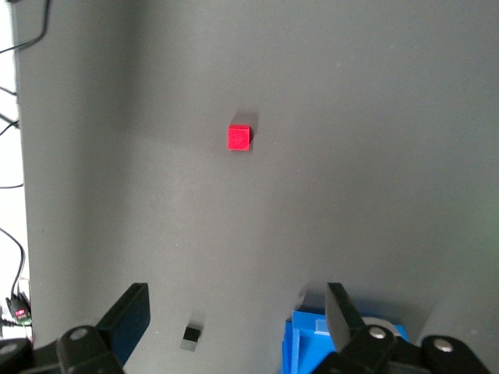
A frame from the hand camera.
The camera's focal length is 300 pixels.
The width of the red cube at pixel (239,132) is 3.9 cm.
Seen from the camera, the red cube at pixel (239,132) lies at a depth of 52.3 cm.
